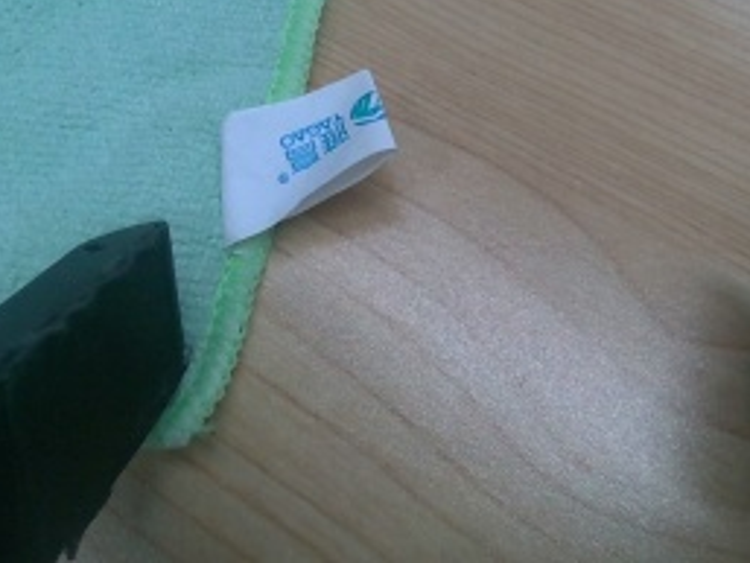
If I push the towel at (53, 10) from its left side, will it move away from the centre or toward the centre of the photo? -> toward the centre
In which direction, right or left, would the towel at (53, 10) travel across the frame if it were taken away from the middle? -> left
